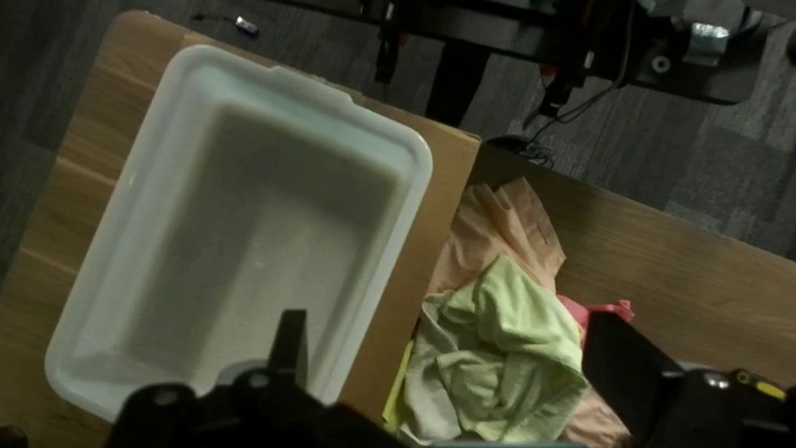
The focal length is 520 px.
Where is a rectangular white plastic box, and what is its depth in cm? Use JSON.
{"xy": [249, 248], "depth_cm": 57.4}
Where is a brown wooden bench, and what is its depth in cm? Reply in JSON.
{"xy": [667, 283], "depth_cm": 80.7}
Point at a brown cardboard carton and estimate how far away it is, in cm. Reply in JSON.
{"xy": [422, 237], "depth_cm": 56.5}
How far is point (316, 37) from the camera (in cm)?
155.4
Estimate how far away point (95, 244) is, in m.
0.493
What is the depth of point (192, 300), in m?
0.577
